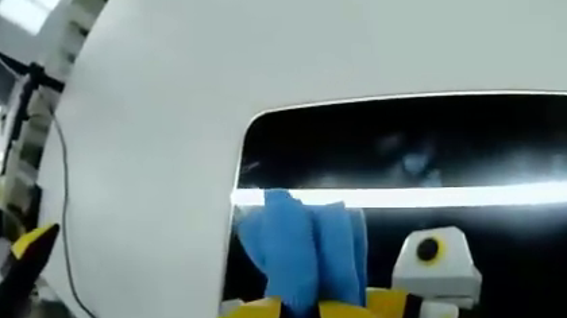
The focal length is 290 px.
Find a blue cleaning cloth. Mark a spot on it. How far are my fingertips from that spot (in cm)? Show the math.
Where the fingertips would meet: pixel (309, 288), depth ≈ 12.8 cm
Blue cleaning cloth: pixel (307, 249), depth ≈ 11.0 cm
Ahead = object depth − fingertip depth = 11.0 − 12.8 = -1.8 cm
Right of the fingertips ≈ -0.3 cm
Down from the fingertips ≈ -2.4 cm
Distance = √(ahead² + right² + down²) = √((-1.8)² + (-0.3)² + (-2.4)²) = 3.0 cm
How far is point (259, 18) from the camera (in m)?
0.216
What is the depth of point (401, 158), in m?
0.130
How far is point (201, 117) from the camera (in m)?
0.213
